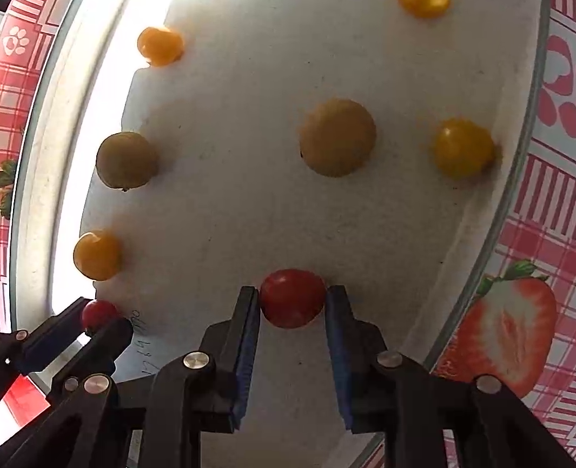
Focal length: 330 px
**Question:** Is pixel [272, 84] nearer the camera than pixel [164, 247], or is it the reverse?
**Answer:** pixel [272, 84]

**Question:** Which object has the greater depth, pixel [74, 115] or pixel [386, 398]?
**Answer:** pixel [74, 115]

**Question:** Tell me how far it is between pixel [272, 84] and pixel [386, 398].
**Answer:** 118 mm

